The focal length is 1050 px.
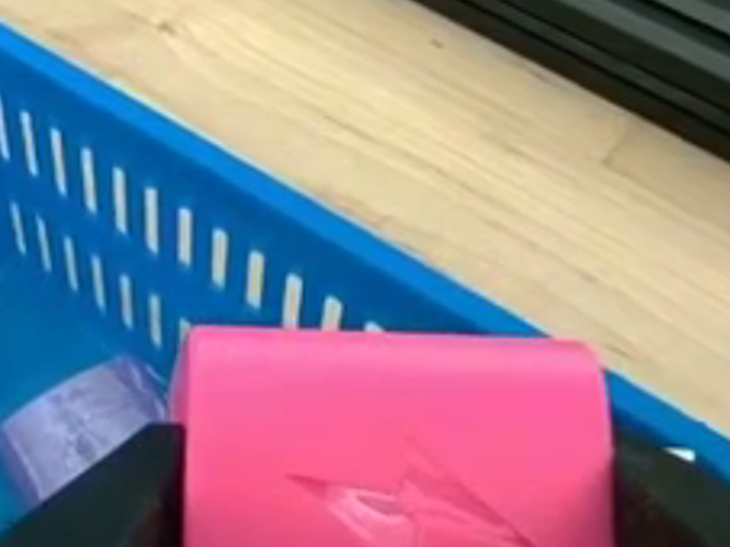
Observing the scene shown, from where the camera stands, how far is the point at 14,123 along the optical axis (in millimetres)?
169

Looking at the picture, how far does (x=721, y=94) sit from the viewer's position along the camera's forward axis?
0.23m

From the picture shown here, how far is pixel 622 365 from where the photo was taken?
20.0 cm

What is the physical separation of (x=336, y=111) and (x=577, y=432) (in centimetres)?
15.2

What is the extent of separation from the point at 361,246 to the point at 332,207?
7.7cm

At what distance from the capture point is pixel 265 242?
151 millimetres

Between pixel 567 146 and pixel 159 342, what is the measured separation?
0.344 ft

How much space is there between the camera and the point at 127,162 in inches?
6.22

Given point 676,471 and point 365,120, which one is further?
point 365,120

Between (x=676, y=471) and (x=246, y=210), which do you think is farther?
(x=246, y=210)

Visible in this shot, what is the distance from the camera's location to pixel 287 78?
0.24 metres

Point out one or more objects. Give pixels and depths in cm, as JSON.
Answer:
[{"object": "pink block", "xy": [390, 503], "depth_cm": 9.4}]

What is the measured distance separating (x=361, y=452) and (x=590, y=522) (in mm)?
21

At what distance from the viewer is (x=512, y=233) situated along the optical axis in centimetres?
21.9

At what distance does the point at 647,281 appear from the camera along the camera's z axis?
0.702ft

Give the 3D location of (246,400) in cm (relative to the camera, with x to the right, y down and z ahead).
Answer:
(-1.1, 1.2, 9.5)

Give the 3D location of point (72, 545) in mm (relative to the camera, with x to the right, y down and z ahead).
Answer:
(-21, 20, 74)
